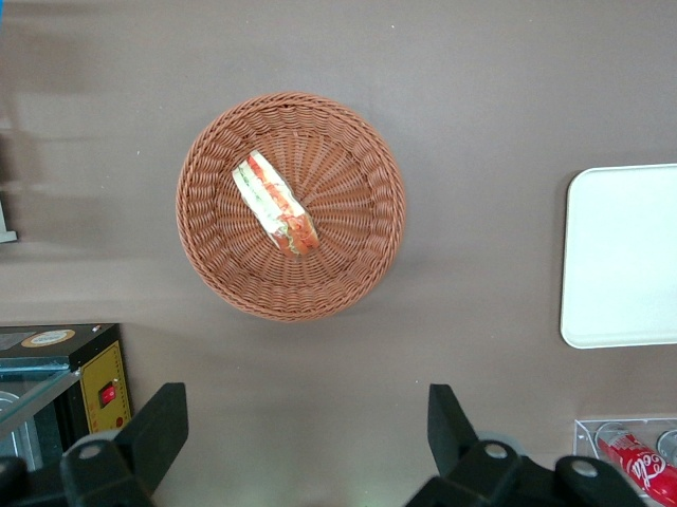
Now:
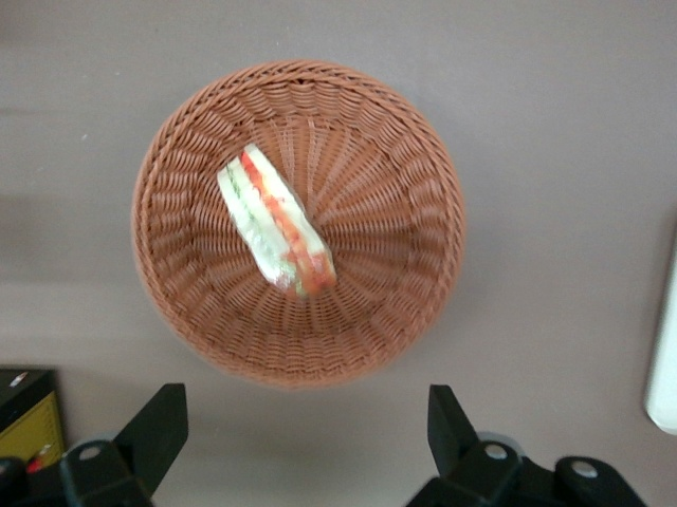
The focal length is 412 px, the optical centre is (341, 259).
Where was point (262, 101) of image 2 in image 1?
[261, 121]
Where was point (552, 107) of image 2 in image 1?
[465, 112]
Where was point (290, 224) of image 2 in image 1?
[282, 198]
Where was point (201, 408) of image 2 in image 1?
[226, 349]
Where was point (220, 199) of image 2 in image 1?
[235, 190]
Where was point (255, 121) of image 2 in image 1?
[257, 135]
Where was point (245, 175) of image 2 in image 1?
[252, 171]
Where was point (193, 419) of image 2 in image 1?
[220, 358]
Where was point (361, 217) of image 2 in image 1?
[334, 197]
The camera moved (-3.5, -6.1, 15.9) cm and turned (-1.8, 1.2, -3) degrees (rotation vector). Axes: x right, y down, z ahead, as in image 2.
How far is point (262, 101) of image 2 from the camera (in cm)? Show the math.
Match in image 1: (261, 121)
Lens distortion: small
With the camera's turn undone = (261, 121) rotated by (1.8, -1.2, 3) degrees = (259, 102)
Disparity in x = 259 - 262 = -3 px, too small to triangulate
Estimated depth ≈ 35.9 cm
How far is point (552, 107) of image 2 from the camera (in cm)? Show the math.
Match in image 1: (465, 112)
Lens distortion: small
With the camera's turn undone = (465, 112) rotated by (1.8, -1.2, 3) degrees = (465, 105)
Disparity in x = 465 - 552 = -87 px
Pixels from centre = 465 - 341 = 124 px
Depth = (focal length × move right - pixels from centre × move ahead) / disparity = (412 × (-3.5) - 124 × 15.9) / (-87) = (-1442 - 1971.6) / (-87) = -3413.6 / (-87) = 39.2 cm
